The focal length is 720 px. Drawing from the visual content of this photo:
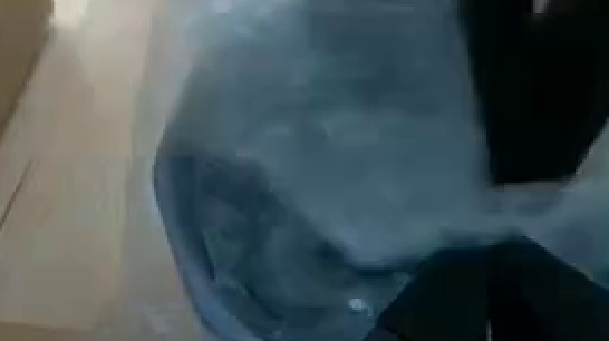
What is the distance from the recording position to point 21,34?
24.9cm

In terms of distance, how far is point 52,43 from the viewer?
0.263 meters

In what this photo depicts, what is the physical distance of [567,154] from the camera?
0.129 m

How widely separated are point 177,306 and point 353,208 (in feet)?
0.270

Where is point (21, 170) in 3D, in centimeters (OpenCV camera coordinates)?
(-8.3, 0.0, 23.3)

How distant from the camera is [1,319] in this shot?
20.7 centimetres

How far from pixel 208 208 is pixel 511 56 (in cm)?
7.0

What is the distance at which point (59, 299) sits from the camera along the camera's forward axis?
0.210 m

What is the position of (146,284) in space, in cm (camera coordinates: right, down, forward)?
(-4.2, 3.1, 21.1)

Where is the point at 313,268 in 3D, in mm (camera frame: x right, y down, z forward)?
(2, 19, 144)

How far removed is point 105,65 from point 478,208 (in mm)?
160

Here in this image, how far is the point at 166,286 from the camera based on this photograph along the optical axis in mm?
210

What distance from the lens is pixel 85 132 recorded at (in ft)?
0.790

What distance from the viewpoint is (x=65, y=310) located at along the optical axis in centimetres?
20.8

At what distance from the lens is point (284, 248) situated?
14.7cm
